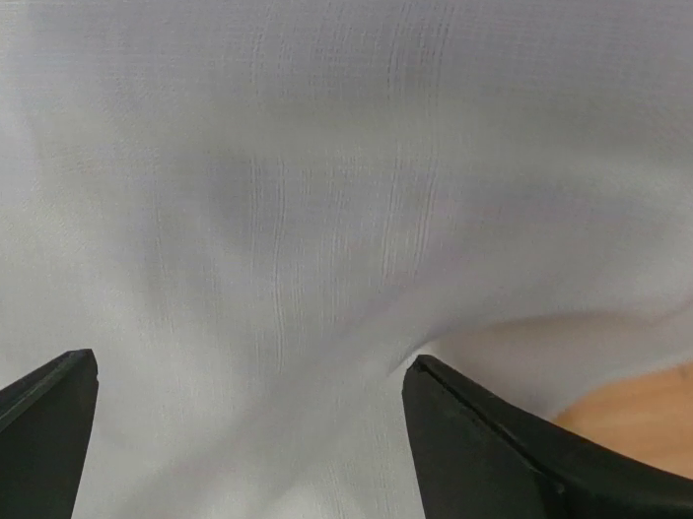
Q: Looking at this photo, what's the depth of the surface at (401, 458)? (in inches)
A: Around 7.4in
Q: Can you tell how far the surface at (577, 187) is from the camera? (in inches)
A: Around 5.6in
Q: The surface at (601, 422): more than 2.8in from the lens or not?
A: Yes
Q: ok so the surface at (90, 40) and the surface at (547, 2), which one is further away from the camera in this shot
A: The surface at (90, 40)
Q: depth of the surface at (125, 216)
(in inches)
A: Around 6.9in
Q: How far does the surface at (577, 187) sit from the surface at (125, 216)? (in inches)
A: Around 4.6in
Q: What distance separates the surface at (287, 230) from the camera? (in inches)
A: Around 6.5in
